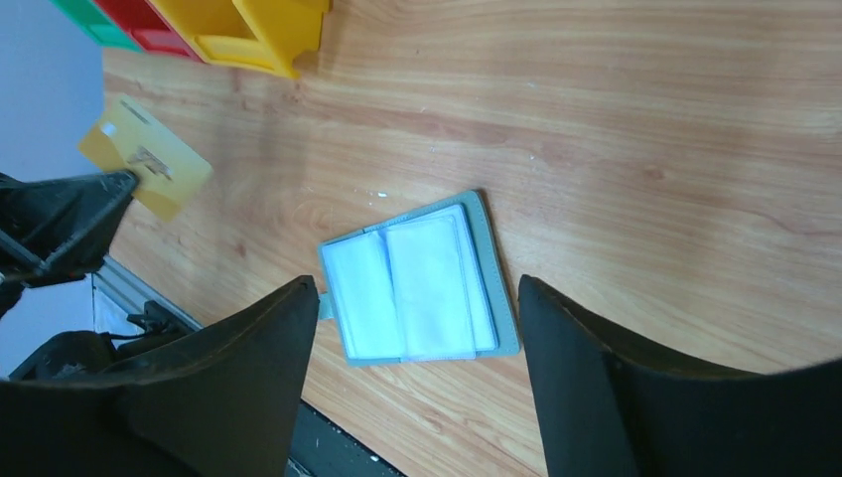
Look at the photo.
Compared with the jaws, is the tan credit card on the left or the right?
left
If the hand keeps moving straight where it points, how far until the fingertips are level with the tan credit card?
6.2 in
